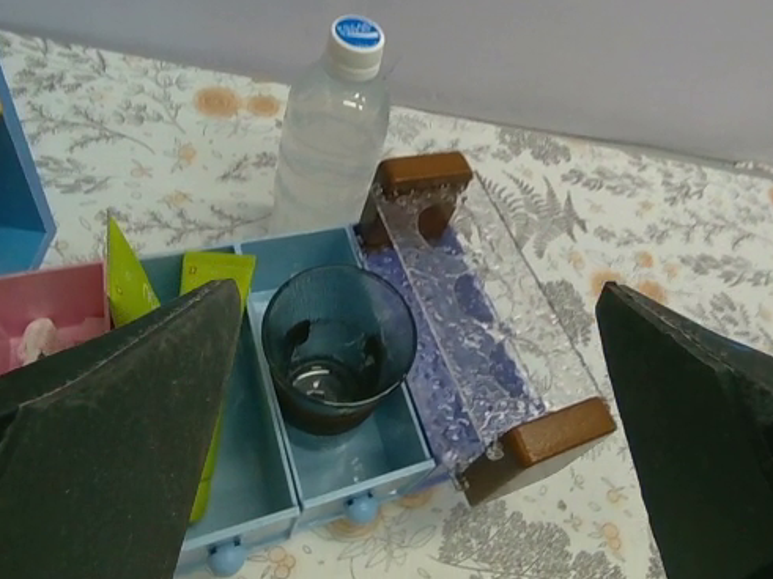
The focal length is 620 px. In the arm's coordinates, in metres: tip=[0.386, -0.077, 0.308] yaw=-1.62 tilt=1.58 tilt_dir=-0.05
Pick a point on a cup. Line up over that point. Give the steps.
Cup: at (337, 326)
Going straight down, the gripper lands at: (295, 530)
Offset right in the picture ≈ 0.009 m
Offset up in the picture ≈ 0.116 m
Picture right, in the arm's axes = (cos(yaw), sin(yaw)) = (cos(-1.62), sin(-1.62)) = (-0.049, -0.999)
Picture up, in the arm's axes = (-sin(yaw), cos(yaw)) = (0.999, -0.049)
Move = offset right * picture right + offset up * picture up = 0.009 * (-0.049, -0.999) + 0.116 * (0.999, -0.049) = (0.115, -0.015) m
Goal = tip + move = (0.386, -0.077) + (0.115, -0.015) = (0.501, -0.092) m
Length of the move = sqrt(0.115^2 + (-0.015)^2) = 0.116 m
Lined up already (within 0.02 m)? 0.116 >= 0.02, so no
